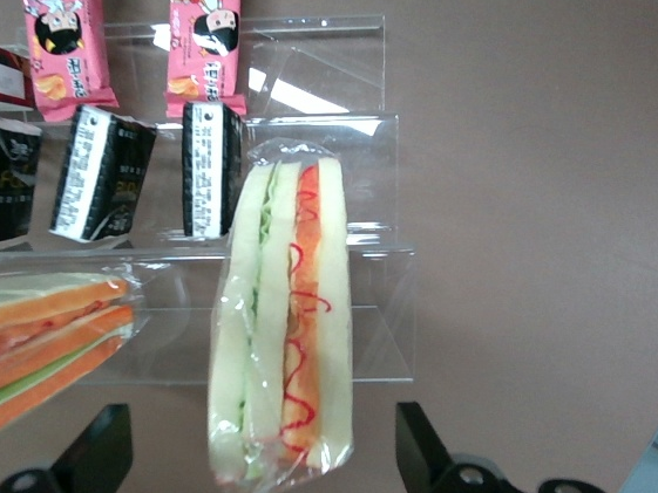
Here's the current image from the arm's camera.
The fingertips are 9.6 in off the tabletop.
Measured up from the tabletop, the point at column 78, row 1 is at 2.6 in.
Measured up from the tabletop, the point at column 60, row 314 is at 7.3 in.
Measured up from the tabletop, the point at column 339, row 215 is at 7.2 in.
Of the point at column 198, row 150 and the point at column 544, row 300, the point at column 198, row 150 is higher.
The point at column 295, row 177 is 6.4 in above the tabletop.
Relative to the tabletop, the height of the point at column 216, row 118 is 5.7 in.
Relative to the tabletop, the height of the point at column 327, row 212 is 7.2 in.
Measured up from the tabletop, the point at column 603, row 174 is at 0.0 in.
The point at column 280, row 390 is 9.5 in above the tabletop.
